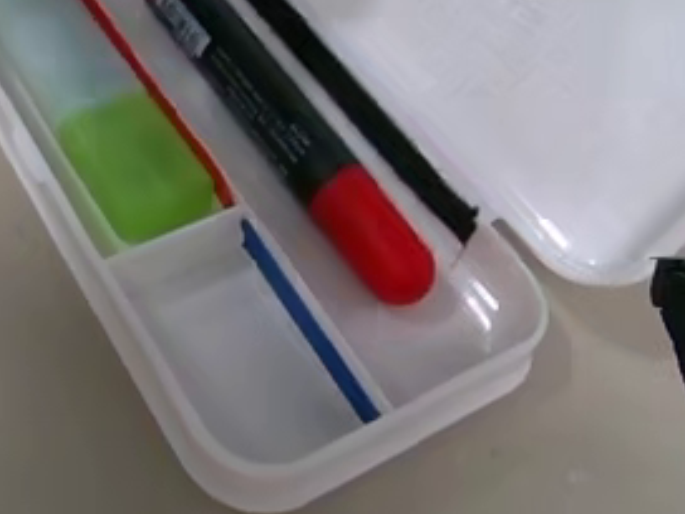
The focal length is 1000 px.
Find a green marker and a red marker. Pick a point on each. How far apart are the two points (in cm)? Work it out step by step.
Green marker: at (137, 167), depth ≈ 24.2 cm
Red marker: at (316, 162), depth ≈ 24.7 cm
Difference in the image plane ≈ 4.4 cm
Depth difference = 24.7 − 24.2 = 0.5 cm
Distance = √(difference in the image plane² + depth difference²) = √(4.4² + 0.5²) = 4.4 cm
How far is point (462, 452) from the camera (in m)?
0.218
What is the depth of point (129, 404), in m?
0.223
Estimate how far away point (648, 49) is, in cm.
23.6
